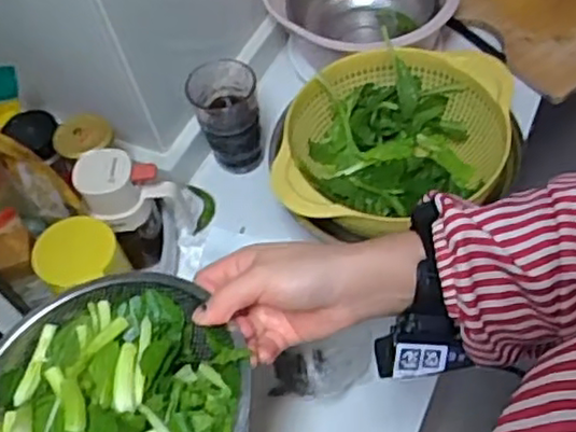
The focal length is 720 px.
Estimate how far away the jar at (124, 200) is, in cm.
73.3
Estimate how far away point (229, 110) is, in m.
0.790
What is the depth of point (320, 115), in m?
0.745
